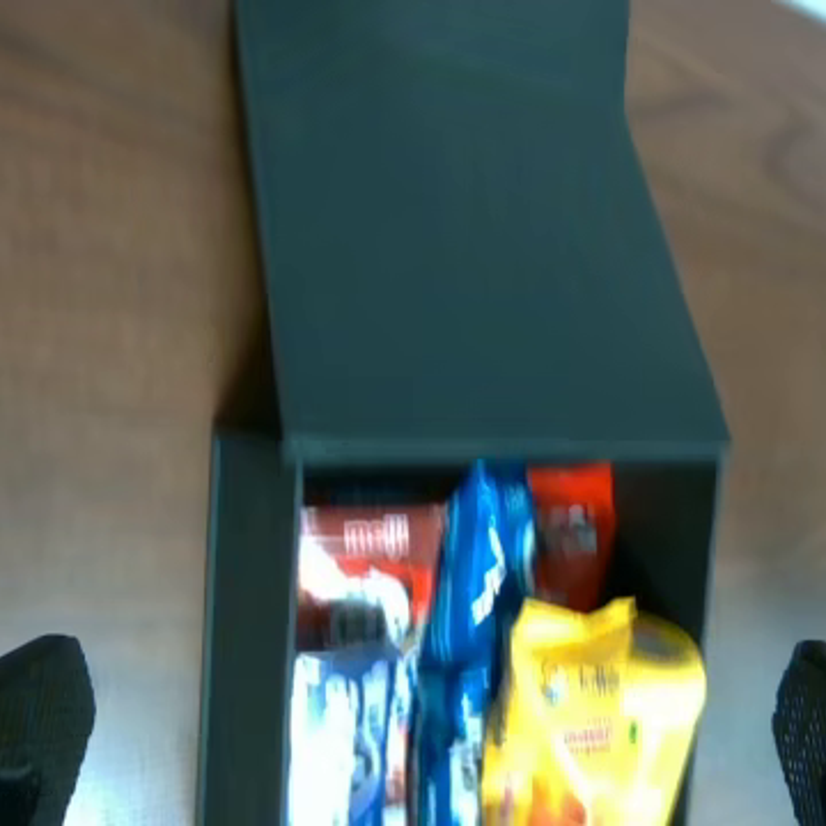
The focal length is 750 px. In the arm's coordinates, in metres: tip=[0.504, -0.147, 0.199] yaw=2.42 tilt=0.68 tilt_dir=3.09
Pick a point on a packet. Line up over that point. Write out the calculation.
Packet: pixel (572, 492)
Going straight down, the gripper lands at: (117, 479)
Offset right in the image ≈ 0.198 m
Offset up in the image ≈ -0.016 m
Image right, in the arm's axes = (cos(yaw), sin(yaw)) = (cos(2.42), sin(2.42)) = (-0.751, 0.661)
Image up, in the arm's axes = (-sin(yaw), cos(yaw)) = (-0.661, -0.751)
Move = offset right * image right + offset up * image up = 0.198 * (-0.751, 0.661) + (-0.016) * (-0.661, -0.751) = (-0.138, 0.143) m
Goal = tip + move = (0.504, -0.147) + (-0.138, 0.143) = (0.366, -0.004) m
Distance to move = sqrt((-0.138)^2 + 0.143^2) = 0.199 m
Lined up before the move (within 0.02 m)? 0.199 >= 0.02, so no
